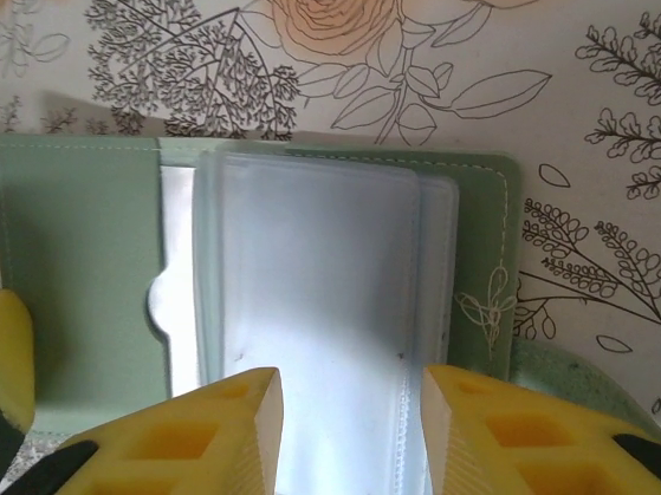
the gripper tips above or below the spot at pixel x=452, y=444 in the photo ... above
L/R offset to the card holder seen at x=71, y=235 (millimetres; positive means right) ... -88
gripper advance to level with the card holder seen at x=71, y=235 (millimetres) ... 59
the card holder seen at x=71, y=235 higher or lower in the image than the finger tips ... higher
